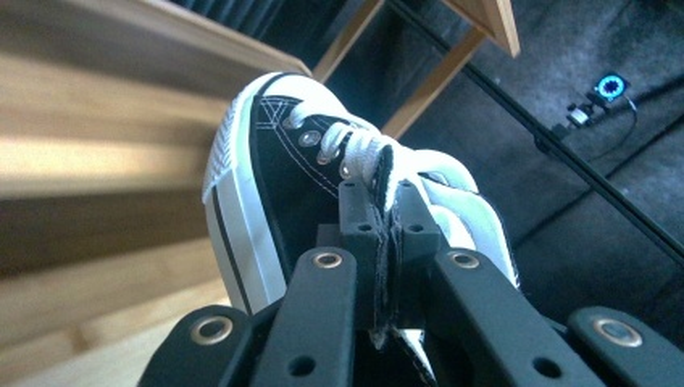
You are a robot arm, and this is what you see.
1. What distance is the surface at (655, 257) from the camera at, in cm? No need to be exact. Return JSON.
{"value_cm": 109}
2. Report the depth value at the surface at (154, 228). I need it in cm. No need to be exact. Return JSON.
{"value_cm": 37}
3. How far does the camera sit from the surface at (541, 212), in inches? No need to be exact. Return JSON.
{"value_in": 49}
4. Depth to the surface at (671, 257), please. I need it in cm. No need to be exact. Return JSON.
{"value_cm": 107}
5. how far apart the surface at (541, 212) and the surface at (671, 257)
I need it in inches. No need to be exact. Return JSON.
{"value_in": 15}
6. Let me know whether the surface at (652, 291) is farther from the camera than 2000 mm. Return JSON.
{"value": false}
